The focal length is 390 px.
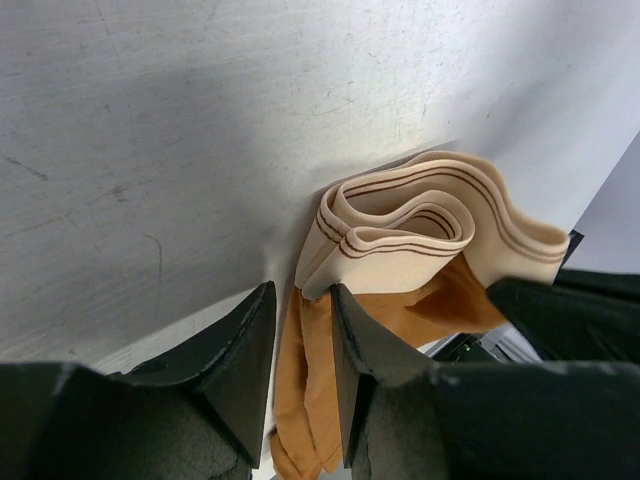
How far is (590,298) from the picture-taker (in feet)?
0.47

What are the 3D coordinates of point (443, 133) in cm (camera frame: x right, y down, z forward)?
(5.7, -5.1, 17.9)

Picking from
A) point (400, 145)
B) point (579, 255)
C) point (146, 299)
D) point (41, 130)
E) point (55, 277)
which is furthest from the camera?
point (579, 255)

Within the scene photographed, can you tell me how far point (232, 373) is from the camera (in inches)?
2.99

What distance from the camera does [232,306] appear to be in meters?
0.15

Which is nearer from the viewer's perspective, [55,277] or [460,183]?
[55,277]

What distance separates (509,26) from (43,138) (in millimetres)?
173

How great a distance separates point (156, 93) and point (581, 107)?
0.995 ft

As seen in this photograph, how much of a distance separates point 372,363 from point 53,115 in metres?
0.08

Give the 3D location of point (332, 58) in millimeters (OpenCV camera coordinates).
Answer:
(4, -54, 114)

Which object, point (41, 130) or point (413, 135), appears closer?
point (41, 130)

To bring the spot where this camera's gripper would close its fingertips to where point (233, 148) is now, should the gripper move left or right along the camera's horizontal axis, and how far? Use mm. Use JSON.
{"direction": "left", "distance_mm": 19}

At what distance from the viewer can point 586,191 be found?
47.0 centimetres

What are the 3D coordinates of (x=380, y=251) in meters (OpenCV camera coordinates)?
(0.022, 0.002, 0.142)

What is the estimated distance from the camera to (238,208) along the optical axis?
125 millimetres

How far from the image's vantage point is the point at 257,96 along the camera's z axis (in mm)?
105

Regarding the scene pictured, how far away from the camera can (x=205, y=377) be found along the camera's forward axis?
0.07m

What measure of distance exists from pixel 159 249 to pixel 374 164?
0.09 meters

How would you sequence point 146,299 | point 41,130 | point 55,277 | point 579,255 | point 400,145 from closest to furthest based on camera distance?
1. point 41,130
2. point 55,277
3. point 146,299
4. point 400,145
5. point 579,255

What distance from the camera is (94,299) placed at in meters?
0.11

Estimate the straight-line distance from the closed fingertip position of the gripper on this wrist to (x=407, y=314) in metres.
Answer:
0.10

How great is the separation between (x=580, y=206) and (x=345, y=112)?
1.641 feet

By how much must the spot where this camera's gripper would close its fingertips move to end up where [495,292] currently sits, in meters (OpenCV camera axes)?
(0.079, 0.003, 0.013)

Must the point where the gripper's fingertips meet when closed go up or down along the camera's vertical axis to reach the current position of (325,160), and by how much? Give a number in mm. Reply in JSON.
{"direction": "up", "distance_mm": 47}

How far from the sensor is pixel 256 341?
0.337 feet

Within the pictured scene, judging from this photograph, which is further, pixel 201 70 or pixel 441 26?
pixel 441 26

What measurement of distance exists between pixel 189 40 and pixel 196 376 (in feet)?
0.23
